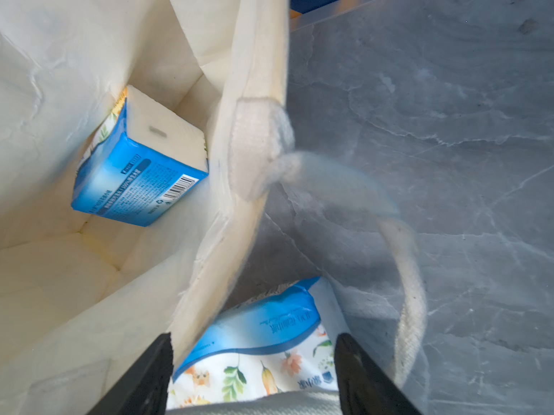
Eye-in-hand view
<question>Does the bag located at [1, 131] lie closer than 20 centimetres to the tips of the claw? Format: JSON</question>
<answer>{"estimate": false}</answer>
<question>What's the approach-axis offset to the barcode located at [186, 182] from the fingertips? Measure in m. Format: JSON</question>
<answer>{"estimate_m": 0.168}</answer>
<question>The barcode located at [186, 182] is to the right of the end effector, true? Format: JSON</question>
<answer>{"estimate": false}</answer>
